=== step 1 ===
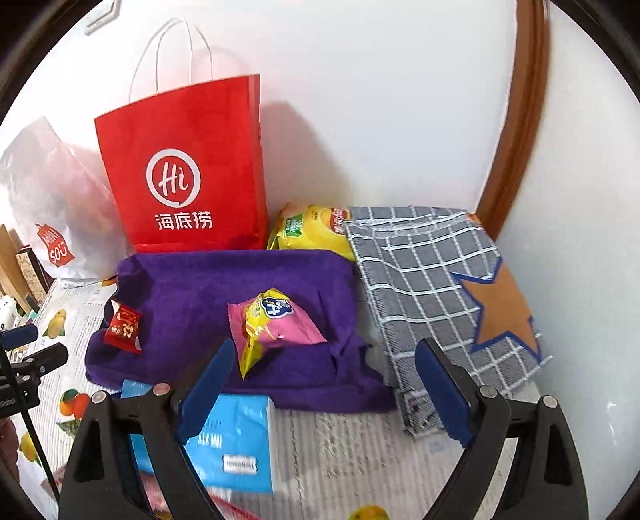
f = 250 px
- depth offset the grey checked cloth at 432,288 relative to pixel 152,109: 0.144 m
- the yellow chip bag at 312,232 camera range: 0.371 m
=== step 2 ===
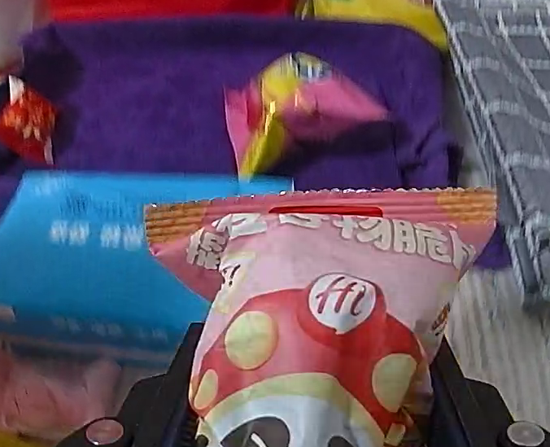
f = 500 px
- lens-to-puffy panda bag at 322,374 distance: 0.077 m
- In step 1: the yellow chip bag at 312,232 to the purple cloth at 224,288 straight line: 0.155 m
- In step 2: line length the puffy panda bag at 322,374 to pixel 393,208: 0.042 m
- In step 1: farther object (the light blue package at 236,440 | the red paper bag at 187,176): the red paper bag
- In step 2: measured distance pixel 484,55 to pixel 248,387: 0.317 m
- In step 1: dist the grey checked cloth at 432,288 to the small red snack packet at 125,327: 0.418 m
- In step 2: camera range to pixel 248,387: 0.079 m
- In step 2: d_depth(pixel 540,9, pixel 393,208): 0.276 m
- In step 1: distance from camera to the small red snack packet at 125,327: 0.228 m
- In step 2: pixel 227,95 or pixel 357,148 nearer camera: pixel 357,148
